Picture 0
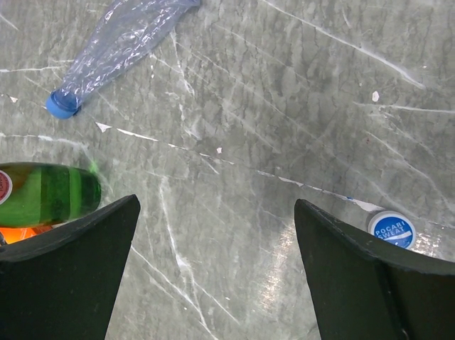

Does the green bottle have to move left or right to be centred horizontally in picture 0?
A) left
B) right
B
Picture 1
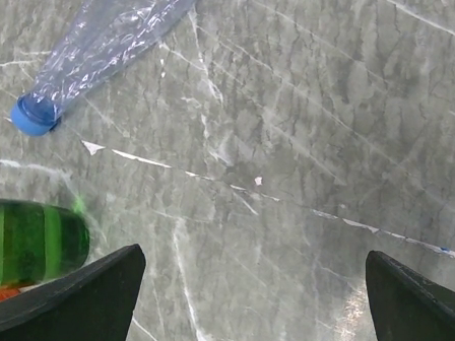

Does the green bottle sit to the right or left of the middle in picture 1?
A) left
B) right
A
